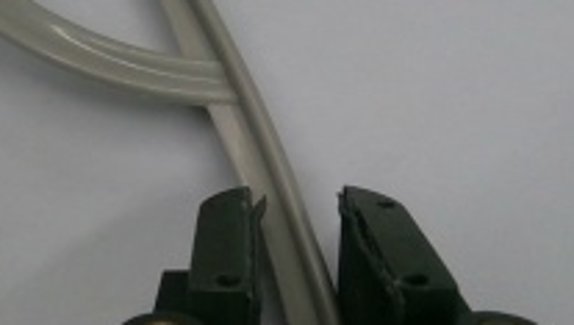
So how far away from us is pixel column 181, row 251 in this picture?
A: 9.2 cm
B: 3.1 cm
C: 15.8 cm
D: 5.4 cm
A
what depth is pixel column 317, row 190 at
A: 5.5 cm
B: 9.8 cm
B
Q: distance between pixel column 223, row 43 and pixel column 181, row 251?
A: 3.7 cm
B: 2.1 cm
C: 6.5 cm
A
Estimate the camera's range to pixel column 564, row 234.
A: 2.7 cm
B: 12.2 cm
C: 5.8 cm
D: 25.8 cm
B
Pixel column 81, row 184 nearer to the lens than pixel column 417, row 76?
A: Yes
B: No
A
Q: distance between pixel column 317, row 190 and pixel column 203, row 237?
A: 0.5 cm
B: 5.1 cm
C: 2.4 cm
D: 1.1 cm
C
